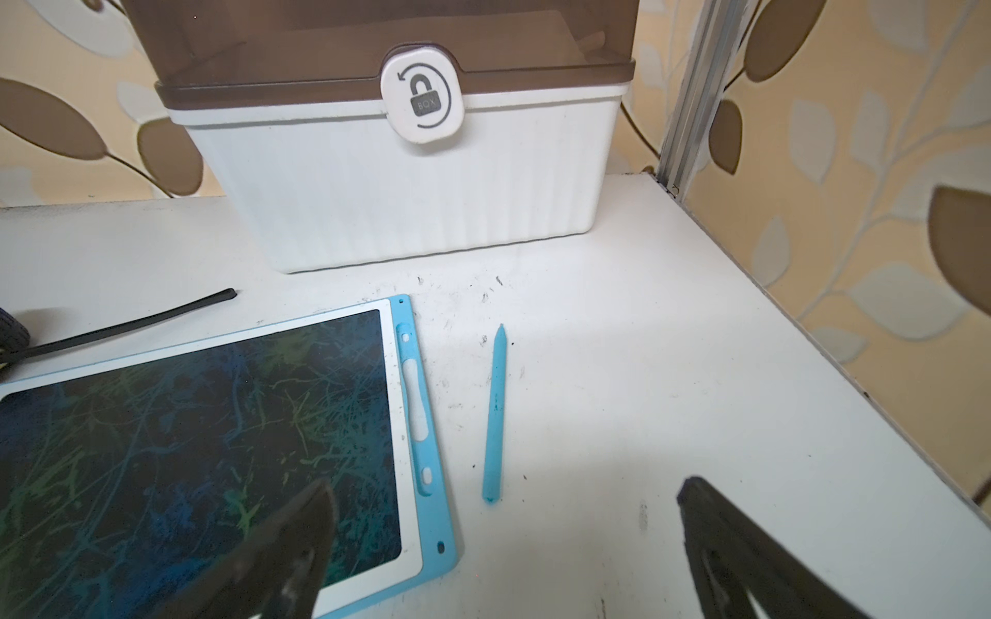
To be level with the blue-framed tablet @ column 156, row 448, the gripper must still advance 7.8 cm.
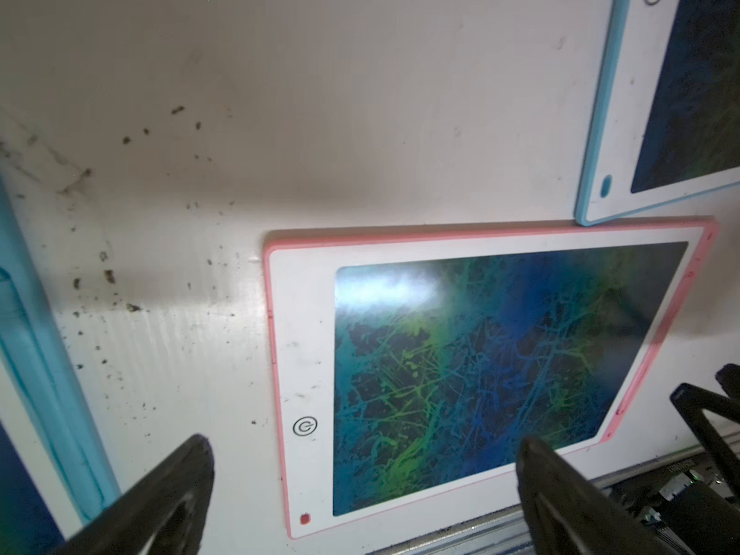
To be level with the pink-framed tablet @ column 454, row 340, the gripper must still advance 7.9 cm.
